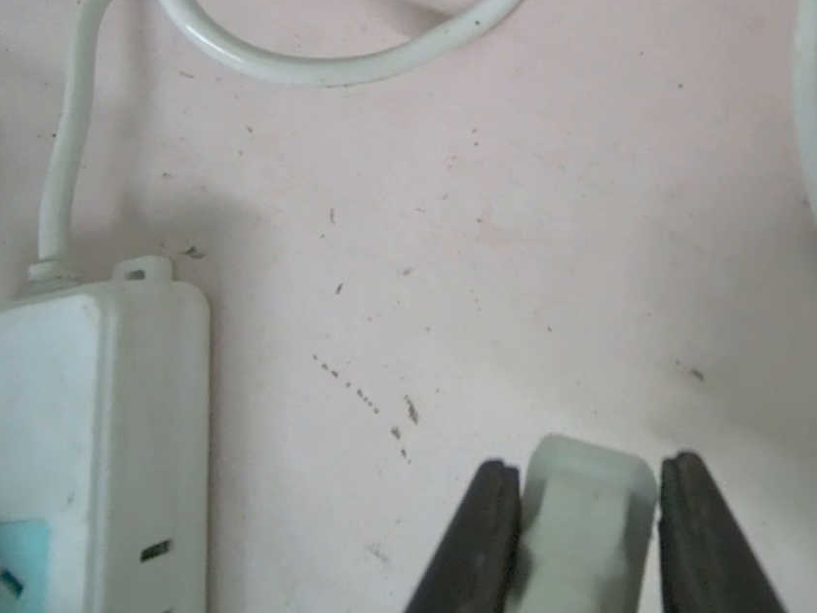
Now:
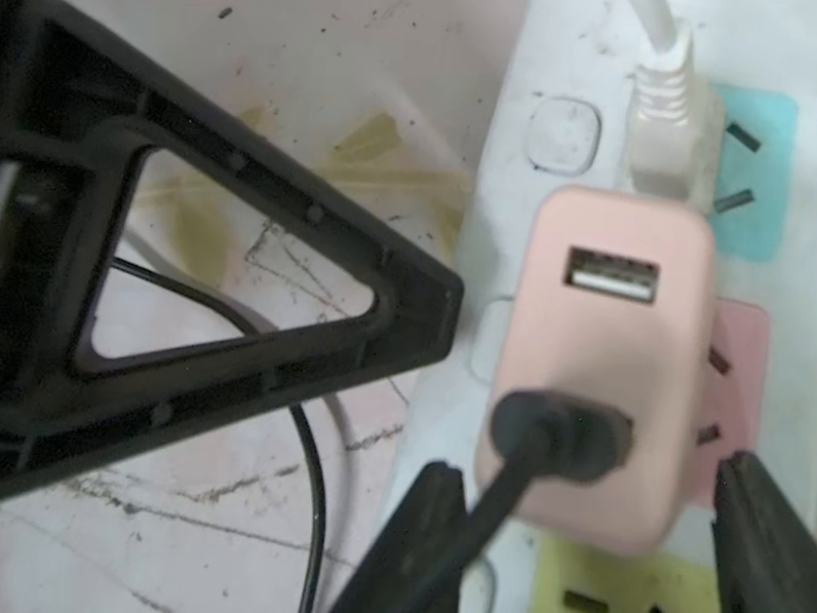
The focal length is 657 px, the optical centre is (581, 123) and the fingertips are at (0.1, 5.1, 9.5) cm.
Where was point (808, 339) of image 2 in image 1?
out of view
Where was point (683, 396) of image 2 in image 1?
out of view
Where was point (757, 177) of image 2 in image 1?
out of view
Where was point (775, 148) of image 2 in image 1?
[33, 588]
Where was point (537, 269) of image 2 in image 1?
out of view
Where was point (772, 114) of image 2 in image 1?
[31, 547]
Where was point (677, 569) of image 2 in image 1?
out of view
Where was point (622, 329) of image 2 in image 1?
out of view
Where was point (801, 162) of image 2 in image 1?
[53, 597]
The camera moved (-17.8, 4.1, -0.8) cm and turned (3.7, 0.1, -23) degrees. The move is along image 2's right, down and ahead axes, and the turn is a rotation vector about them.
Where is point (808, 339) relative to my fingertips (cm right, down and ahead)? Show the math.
In image 1: out of view, so can't triangulate
Depth by eye: about 12.5 cm
Right of the camera: about 4.3 cm
Down from the camera: about 3.8 cm
From the fingertips = (right, down, depth) - fingertips = (4.3, 3.8, 12.5) - (0.1, 5.1, 9.5) = (4.2, -1.3, 3.0) cm
Between the fingers? no
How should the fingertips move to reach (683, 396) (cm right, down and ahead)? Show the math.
In image 1: out of view, so can't triangulate
Depth by eye: about 8.3 cm
Right of the camera: about 1.3 cm
Down from the camera: about 3.2 cm
From the fingertips = (right, down, depth) - fingertips = (1.3, 3.2, 8.3) - (0.1, 5.1, 9.5) = (1.2, -1.9, -1.2) cm
Between the fingers? no
